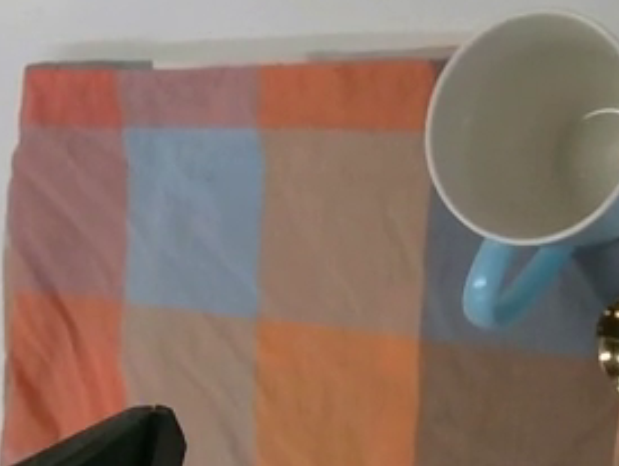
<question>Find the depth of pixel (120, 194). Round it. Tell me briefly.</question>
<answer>Pixel (120, 194) sits about 55 centimeters away.</answer>
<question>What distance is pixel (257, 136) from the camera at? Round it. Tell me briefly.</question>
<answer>Around 49 centimeters.</answer>
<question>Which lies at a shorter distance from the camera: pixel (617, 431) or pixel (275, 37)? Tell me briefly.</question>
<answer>Pixel (617, 431).</answer>
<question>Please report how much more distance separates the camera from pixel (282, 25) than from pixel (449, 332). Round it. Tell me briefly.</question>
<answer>Pixel (282, 25) is 8 centimeters farther back.</answer>
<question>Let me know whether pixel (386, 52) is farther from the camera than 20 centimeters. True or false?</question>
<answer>true</answer>
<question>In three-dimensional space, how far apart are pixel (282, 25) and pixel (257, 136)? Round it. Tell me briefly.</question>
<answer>roughly 6 centimeters</answer>
